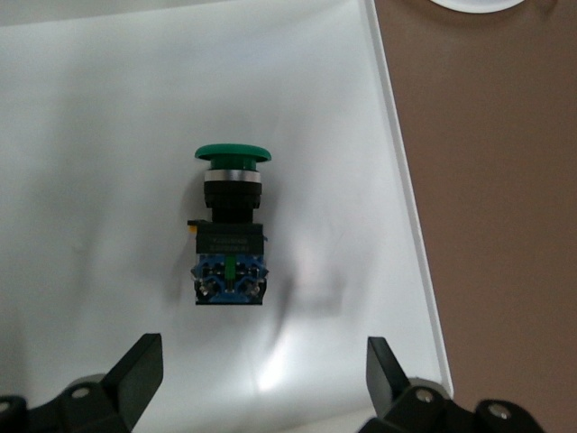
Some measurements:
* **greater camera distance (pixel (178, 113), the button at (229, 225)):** pixel (178, 113)
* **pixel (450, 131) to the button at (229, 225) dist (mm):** 210
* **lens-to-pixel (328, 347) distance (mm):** 201
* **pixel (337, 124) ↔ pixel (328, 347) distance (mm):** 132
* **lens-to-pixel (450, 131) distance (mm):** 284
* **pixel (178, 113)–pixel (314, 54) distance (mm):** 90
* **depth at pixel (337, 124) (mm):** 211
